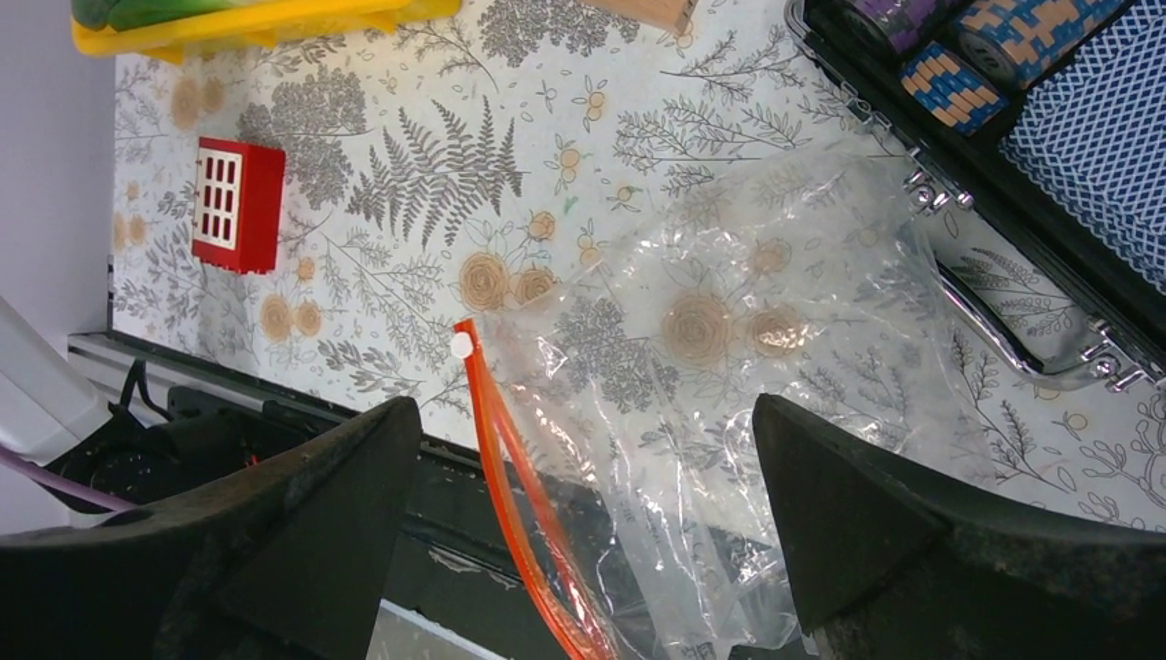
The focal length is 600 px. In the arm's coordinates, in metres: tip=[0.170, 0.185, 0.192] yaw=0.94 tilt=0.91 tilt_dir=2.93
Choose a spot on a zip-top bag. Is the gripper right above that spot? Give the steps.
Zip-top bag: at (770, 358)
Spot straight below the gripper: (753, 349)
Error right in the picture ≈ 0.009 m
Error up in the picture ≈ -0.004 m
Picture right, in the arm's axes = (cos(yaw), sin(yaw)) = (cos(0.94), sin(0.94)) = (0.590, 0.808)
Picture up, in the arm's axes = (-sin(yaw), cos(yaw)) = (-0.808, 0.590)
Move = error right * picture right + error up * picture up = 0.009 * (0.590, 0.808) + (-0.004) * (-0.808, 0.590) = (0.009, 0.005) m
Goal = tip + move = (0.170, 0.185) + (0.009, 0.005) = (0.179, 0.190) m
Length of the move = sqrt(0.009^2 + 0.005^2) = 0.010 m
Lined up (within 0.02 m)? 0.010 < 0.02, so yes
